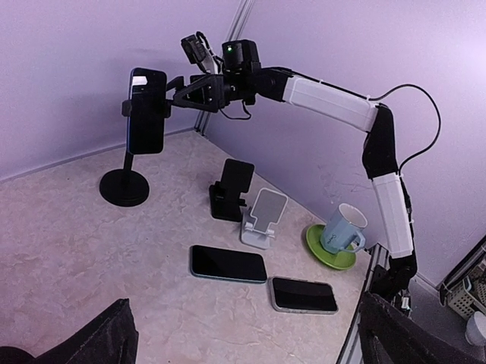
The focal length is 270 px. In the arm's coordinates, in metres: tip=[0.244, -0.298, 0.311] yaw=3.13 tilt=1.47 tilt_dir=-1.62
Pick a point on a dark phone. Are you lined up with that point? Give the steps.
Dark phone: pixel (147, 83)
Going straight down, the gripper lands: below the image
Error right in the image ≈ -0.154 m
Error up in the image ≈ 0.384 m
Image right, in the arm's axes = (cos(yaw), sin(yaw)) = (cos(3.13), sin(3.13)) = (-1.000, 0.012)
Image up, in the arm's axes = (-sin(yaw), cos(yaw)) = (-0.012, -1.000)
Move = error right × image right + error up × image up = -0.154 × (-1.000, 0.012) + 0.384 × (-0.012, -1.000) = (0.149, -0.386) m
Target = tip + move = (0.244, -0.298) + (0.149, -0.386) = (0.393, -0.684) m
Length of the move = √(0.149² + (-0.386)²) = 0.414 m
Lined up (within 0.02 m)? 0.414 ≥ 0.02, so no
